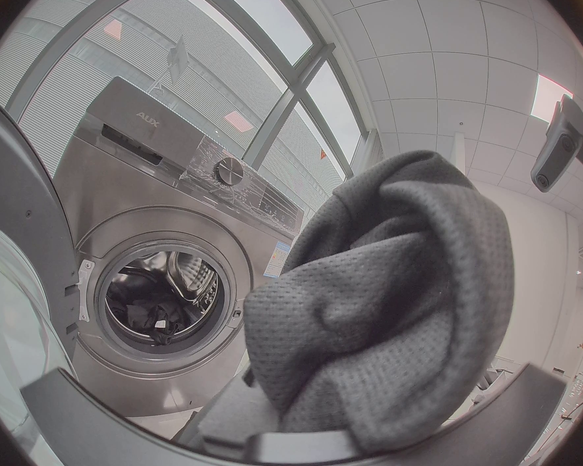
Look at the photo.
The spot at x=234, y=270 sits 0.42 metres from the camera.
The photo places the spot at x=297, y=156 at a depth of 1.53 metres.
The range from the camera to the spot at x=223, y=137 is 1.05 metres.
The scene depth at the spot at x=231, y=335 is 0.46 metres.
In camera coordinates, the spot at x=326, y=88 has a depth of 1.51 metres.
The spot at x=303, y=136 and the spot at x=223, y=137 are 0.80 metres apart.
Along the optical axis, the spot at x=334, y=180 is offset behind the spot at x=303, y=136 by 0.63 metres.
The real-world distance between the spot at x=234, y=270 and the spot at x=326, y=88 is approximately 2.08 metres.
